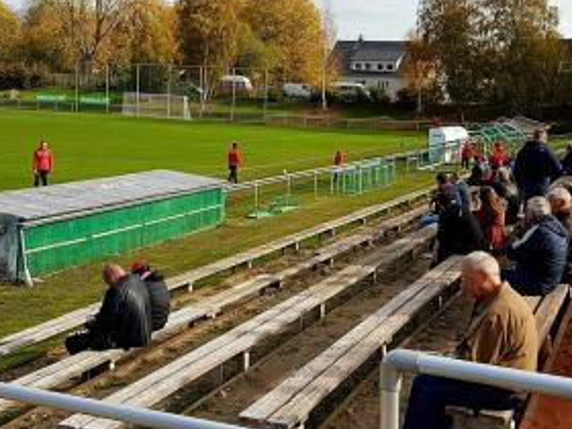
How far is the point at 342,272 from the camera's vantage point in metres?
12.6

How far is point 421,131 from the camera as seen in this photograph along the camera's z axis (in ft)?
228

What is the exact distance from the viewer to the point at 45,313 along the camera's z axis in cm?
1292

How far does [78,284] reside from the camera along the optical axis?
15.0m

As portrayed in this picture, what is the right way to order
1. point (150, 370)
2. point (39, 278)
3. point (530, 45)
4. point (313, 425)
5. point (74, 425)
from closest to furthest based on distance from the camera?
point (74, 425), point (313, 425), point (150, 370), point (39, 278), point (530, 45)

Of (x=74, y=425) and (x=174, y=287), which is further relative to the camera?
(x=174, y=287)

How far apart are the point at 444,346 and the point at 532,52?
6629 centimetres

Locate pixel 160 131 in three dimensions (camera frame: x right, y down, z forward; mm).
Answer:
(-7165, -4725, 57164)

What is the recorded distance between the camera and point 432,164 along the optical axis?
3843cm

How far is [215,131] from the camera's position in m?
59.7

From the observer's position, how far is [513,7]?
245ft

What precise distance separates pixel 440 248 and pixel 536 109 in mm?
62825

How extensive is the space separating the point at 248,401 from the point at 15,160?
30.0 meters

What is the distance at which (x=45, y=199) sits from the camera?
1691 cm

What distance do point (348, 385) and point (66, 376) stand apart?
231 cm

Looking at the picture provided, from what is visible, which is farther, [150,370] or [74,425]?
[150,370]

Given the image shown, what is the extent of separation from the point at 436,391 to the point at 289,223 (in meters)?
15.9

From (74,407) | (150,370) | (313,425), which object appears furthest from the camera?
(150,370)

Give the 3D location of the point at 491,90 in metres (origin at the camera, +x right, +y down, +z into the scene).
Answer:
(15.45, -9.30, 74.83)

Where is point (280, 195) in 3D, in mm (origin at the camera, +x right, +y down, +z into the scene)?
(-137, -531, 27316)

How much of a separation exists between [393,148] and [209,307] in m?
40.2

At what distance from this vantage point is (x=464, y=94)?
7637cm

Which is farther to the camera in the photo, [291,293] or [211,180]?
[211,180]
